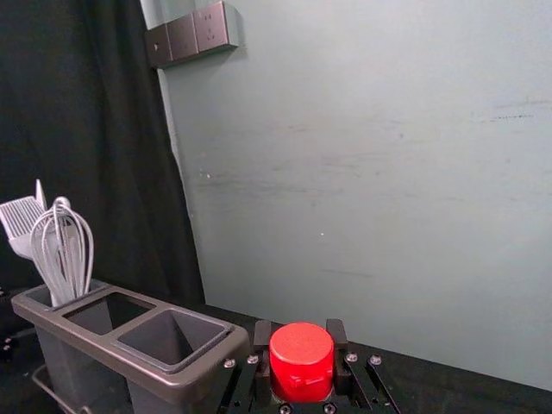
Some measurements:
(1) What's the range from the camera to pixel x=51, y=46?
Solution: 29.3 inches
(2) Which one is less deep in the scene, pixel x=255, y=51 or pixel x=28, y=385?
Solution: Pixel x=28, y=385
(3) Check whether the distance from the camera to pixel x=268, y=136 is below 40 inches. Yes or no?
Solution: Yes
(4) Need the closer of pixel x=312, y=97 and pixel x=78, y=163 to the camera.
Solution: Pixel x=312, y=97
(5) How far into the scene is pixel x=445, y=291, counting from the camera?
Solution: 26.0 inches
